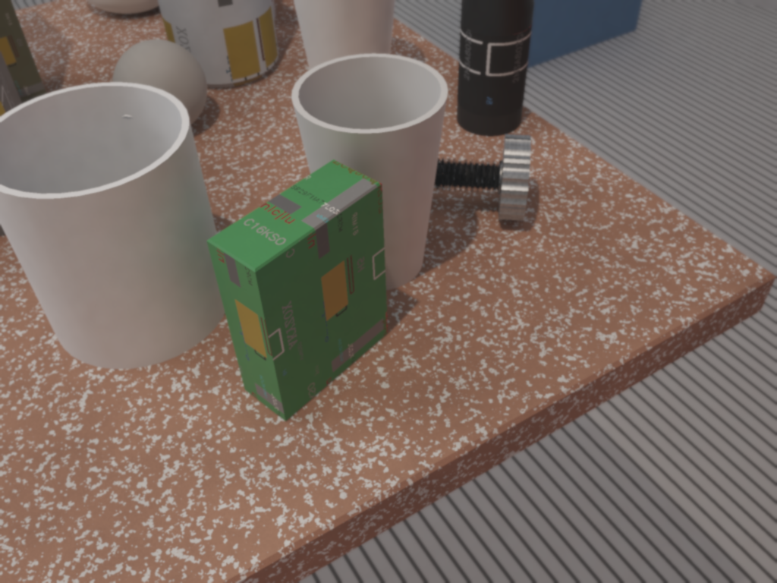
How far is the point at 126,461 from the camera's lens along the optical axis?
32.4 cm

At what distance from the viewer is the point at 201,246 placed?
34.8 centimetres

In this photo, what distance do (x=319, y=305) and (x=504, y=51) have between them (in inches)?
9.05

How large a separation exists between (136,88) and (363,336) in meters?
0.16

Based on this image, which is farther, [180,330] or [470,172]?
[470,172]

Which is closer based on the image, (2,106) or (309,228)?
(309,228)

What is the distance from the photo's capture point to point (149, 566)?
0.29 m

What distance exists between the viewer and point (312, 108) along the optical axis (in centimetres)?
36.0

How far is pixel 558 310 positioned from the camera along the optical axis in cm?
38.1

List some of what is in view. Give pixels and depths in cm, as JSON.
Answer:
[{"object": "mug", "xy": [115, 237], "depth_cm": 30.8}, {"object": "cup", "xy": [381, 151], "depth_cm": 32.3}]

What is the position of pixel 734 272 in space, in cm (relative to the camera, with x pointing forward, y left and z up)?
(39.8, -18.3, 1.0)

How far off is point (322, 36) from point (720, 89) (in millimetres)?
1999

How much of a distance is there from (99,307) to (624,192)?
0.30m

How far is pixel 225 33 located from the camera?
52.0cm

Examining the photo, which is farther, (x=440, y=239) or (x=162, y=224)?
(x=440, y=239)

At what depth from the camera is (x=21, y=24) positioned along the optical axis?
2.096ft

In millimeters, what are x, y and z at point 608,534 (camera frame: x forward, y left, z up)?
(1194, -350, -386)

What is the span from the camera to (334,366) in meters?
0.35
